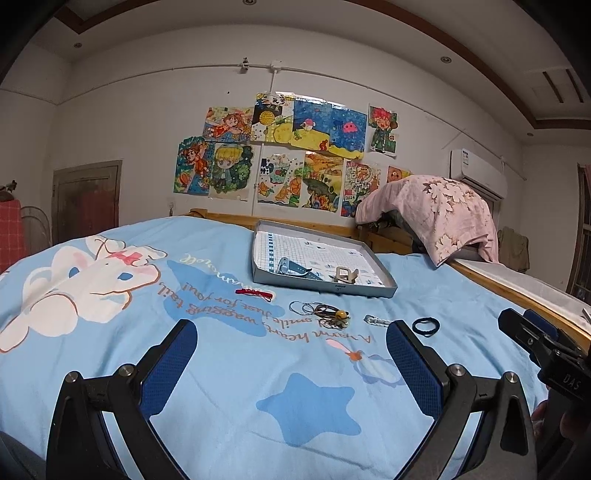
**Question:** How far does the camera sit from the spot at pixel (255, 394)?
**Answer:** It's 0.184 m away.

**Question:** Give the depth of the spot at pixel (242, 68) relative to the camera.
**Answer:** Estimated at 1.118 m.

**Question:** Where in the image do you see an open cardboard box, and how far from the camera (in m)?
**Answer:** I can't spot any open cardboard box.

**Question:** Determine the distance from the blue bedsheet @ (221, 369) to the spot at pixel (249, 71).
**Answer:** Looks like 1.667 m.

